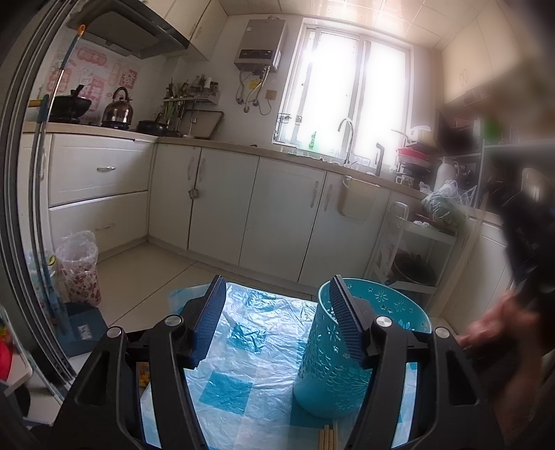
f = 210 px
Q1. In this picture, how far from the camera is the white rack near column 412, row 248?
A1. 1001 mm

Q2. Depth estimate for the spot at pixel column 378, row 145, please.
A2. 1310 mm

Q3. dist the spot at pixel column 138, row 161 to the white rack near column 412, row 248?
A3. 1696 mm

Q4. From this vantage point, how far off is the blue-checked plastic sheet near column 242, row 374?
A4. 231 mm

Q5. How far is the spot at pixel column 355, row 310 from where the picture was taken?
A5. 83 mm

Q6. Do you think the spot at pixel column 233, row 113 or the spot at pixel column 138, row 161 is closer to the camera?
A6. The spot at pixel column 138, row 161

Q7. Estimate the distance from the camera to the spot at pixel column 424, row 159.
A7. 1121 mm

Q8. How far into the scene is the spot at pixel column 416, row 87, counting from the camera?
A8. 1248 mm

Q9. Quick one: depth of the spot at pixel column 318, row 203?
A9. 1093 mm

